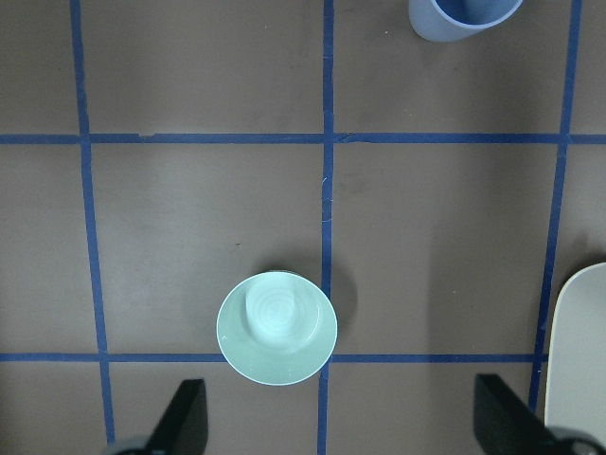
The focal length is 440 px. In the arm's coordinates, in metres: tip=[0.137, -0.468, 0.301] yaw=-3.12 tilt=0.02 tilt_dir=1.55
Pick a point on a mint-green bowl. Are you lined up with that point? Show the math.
Mint-green bowl: at (276, 328)
Where the gripper would land: (317, 245)
Offset right in the picture ~ -0.045 m
Offset up in the picture ~ -0.092 m
Picture right, in the arm's axes = (cos(yaw), sin(yaw)) = (cos(-3.12), sin(-3.12)) = (-1.000, -0.022)
Picture up, in the arm's axes = (-sin(yaw), cos(yaw)) = (0.022, -1.000)
Move = offset right * picture right + offset up * picture up = -0.045 * (-1.000, -0.022) + (-0.092) * (0.022, -1.000) = (0.043, 0.093) m
Goal = tip + move = (0.137, -0.468) + (0.043, 0.093) = (0.180, -0.375) m
Length of the move = sqrt(0.043**2 + 0.093**2) = 0.102 m
Lined up (within 0.02 m)? 0.102 >= 0.02, so no
